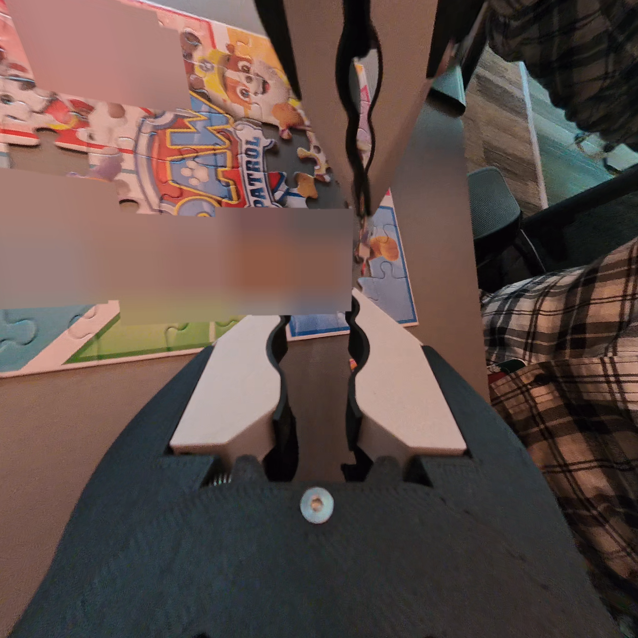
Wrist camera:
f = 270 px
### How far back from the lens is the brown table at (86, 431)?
That's 0.124 m.

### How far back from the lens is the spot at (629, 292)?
That's 0.223 m.

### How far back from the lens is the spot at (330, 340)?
That's 0.176 m.

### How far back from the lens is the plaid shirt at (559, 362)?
That's 0.231 m.

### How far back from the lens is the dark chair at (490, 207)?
That's 0.408 m.

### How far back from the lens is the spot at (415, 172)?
That's 0.237 m.

